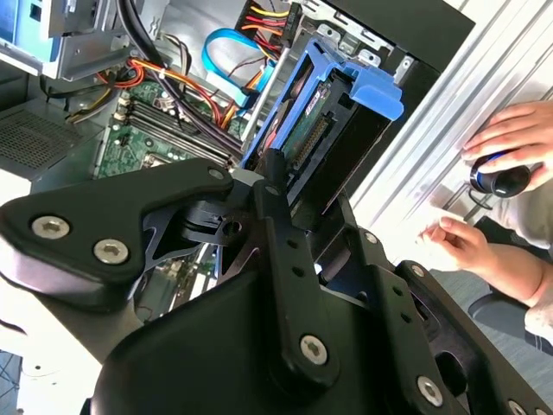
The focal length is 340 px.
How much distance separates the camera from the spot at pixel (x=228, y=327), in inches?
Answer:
about 2.7 in
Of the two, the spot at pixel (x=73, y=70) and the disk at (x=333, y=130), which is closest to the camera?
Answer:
the disk at (x=333, y=130)
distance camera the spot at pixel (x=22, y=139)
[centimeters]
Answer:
about 34.6 cm
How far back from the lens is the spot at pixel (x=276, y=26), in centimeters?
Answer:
about 22.9 cm
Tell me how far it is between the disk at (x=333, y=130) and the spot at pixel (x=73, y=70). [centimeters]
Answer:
about 25.2 cm
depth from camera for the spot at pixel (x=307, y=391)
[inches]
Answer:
about 2.4 in
